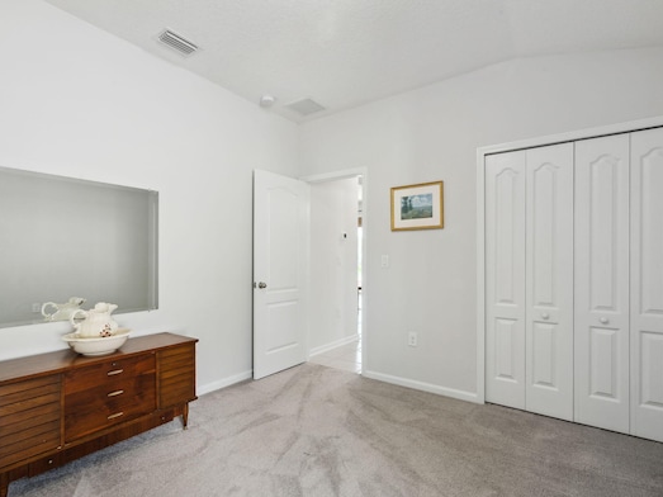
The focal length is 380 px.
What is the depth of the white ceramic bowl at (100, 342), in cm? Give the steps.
Endpoints: (63, 339), (129, 334)
True size ≈ 39.3 cm
Apparent size = sqrt((129 - 63)^2 + (339 - 334)^2) = 66 px
Distance = focal length * true size / apparent size = 380 * 39.3 / 66 = 226.3 cm
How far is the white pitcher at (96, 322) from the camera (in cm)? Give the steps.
Endpoints: (70, 322), (116, 322)
True size ≈ 28.2 cm
Apparent size = 116 - 70 = 46 px
Distance = focal length * true size / apparent size = 380 * 28.2 / 46 = 233.0 cm
